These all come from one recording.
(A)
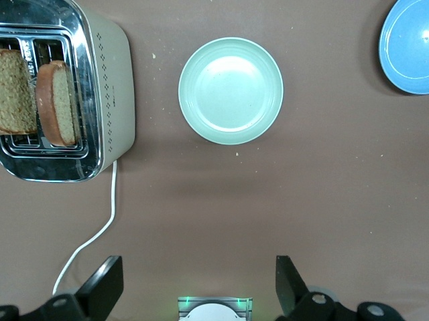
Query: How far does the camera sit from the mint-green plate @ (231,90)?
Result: 50.7 centimetres
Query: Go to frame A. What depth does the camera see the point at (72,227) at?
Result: 60.6 centimetres
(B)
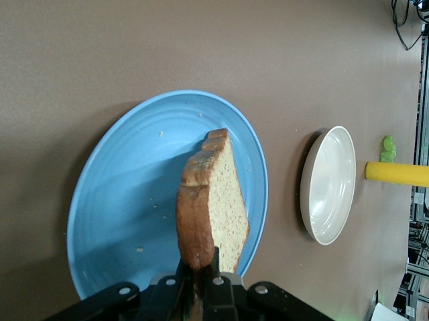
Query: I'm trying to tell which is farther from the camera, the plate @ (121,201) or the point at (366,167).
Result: the point at (366,167)
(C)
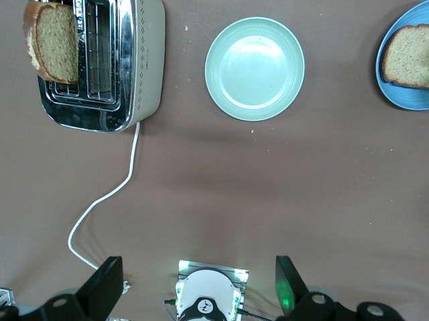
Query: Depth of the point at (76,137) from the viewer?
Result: 62.1 centimetres
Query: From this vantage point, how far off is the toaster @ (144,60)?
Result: 41.8 centimetres
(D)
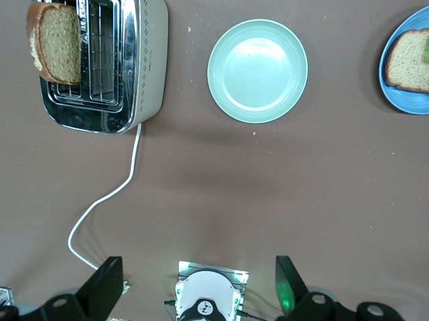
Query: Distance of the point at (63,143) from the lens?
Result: 62.7 centimetres
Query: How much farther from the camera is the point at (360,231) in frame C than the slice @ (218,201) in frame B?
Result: 48.5 centimetres
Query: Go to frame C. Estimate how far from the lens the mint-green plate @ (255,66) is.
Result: 53.2 centimetres
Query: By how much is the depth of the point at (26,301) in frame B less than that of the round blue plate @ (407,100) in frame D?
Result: 36.8 centimetres
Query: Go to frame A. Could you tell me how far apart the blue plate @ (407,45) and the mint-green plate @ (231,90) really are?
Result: 33.6 centimetres
